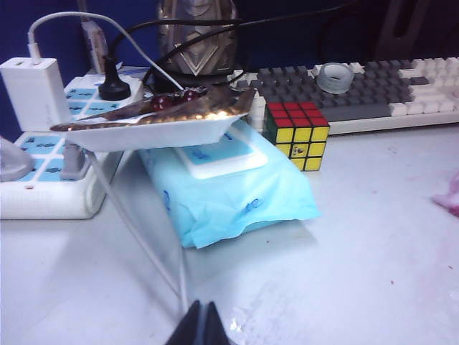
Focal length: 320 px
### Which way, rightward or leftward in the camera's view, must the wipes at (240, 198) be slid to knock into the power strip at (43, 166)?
Leftward.

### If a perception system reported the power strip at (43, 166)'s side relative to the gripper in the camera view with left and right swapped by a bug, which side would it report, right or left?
Right.

